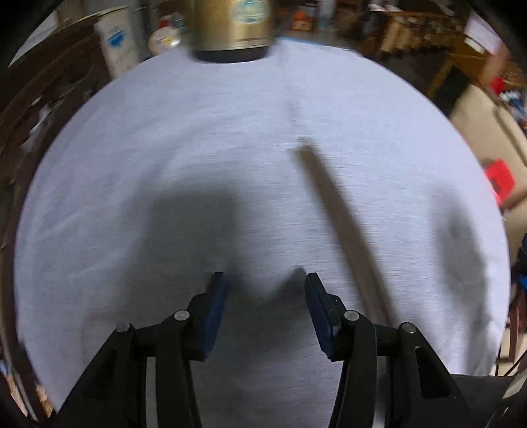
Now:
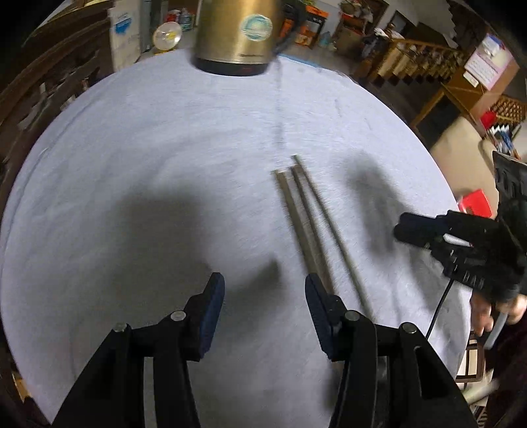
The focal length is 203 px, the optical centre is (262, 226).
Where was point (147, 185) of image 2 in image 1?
[154, 183]
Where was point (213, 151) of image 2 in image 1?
[222, 137]
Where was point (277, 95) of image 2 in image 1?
[285, 75]
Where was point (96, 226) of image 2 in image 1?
[104, 233]
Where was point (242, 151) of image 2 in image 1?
[255, 134]
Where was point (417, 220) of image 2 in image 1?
moved
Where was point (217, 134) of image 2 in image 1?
[225, 120]
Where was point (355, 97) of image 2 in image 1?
[365, 70]
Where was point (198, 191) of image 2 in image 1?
[210, 182]
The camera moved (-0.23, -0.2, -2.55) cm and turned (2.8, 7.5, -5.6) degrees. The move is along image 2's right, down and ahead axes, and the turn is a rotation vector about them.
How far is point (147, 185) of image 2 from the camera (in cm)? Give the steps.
Same point in image 1: (154, 183)
Lens distortion: too large to triangulate
Depth ≈ 19.6 cm
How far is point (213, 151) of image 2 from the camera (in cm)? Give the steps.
Same point in image 1: (222, 137)
Lens distortion: too large to triangulate
Depth ≈ 23.5 cm
